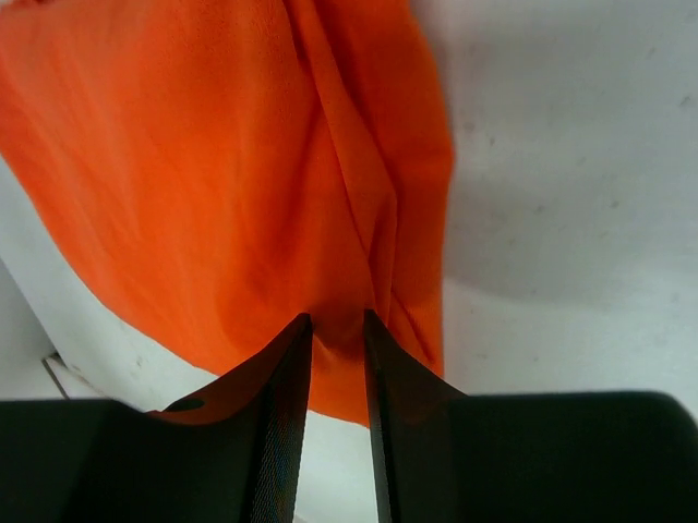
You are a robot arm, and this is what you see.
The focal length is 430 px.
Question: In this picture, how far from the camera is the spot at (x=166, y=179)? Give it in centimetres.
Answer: 18.4 centimetres

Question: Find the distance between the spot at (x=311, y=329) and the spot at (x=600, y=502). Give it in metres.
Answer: 0.129 metres

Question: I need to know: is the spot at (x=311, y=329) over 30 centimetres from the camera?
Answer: Nope

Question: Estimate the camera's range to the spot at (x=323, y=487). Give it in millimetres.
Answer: 306 millimetres

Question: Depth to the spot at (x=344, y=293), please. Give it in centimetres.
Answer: 14.6 centimetres

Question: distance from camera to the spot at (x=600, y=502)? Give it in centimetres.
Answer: 2.9 centimetres

